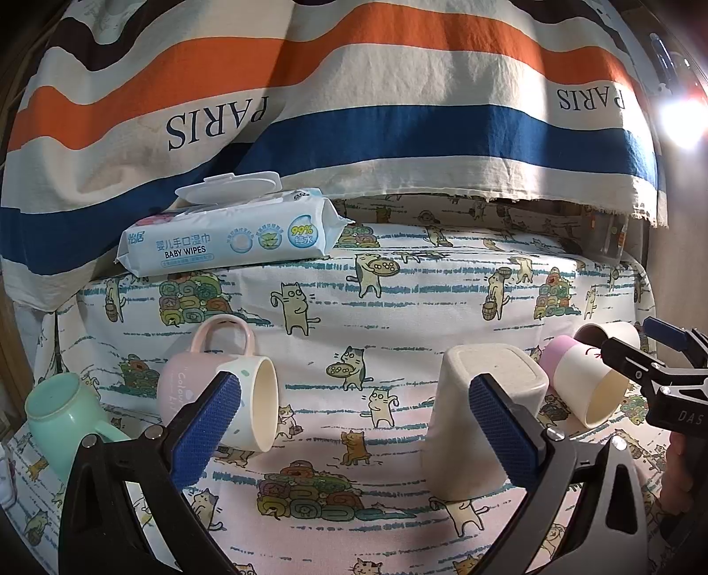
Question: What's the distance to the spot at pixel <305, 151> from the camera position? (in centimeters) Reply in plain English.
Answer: Seen from the camera, the spot at pixel <305, 151> lies at a depth of 25.4 cm.

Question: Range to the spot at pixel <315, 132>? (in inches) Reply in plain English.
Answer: The spot at pixel <315, 132> appears at a camera distance of 9.5 in.

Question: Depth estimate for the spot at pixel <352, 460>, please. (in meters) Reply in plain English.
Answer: The range from the camera to the spot at pixel <352, 460> is 0.195 m.

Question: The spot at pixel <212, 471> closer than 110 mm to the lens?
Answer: no

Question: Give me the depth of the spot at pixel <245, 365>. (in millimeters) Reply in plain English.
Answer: The camera is separated from the spot at pixel <245, 365> by 191 mm.

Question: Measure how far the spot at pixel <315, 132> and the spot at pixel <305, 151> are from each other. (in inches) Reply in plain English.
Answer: From the spot at pixel <315, 132> to the spot at pixel <305, 151> it is 0.9 in.

